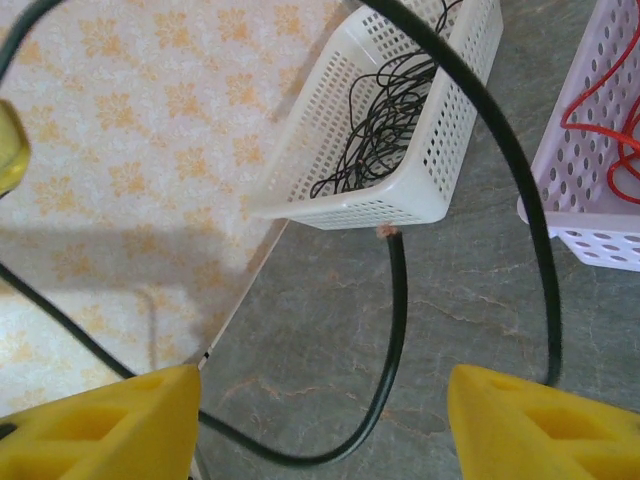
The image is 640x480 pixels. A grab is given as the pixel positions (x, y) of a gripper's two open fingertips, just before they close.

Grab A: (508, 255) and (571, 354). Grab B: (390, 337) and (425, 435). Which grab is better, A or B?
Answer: B

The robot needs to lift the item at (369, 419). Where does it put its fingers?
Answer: [[373, 382], [409, 465]]

